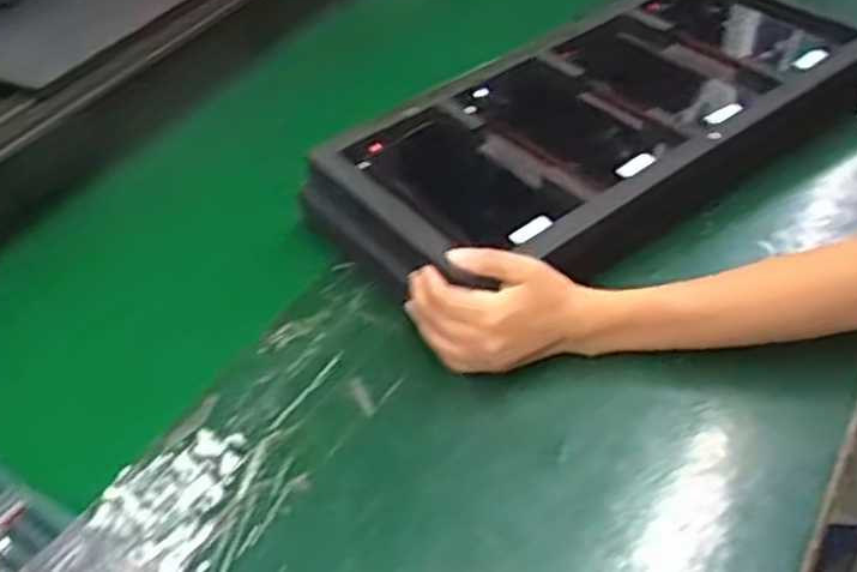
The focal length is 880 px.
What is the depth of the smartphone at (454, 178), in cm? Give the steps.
Edge pixels: (384, 130), (531, 238)
Actual size parallel to the image plane ~ 14.2 cm
Size in pixels = sqrt((531 - 384)**2 + (238 - 130)**2) = 182 px
Depth = focal length * actual size / size in pixels = 880 * 14.2 / 182 = 68.7 cm
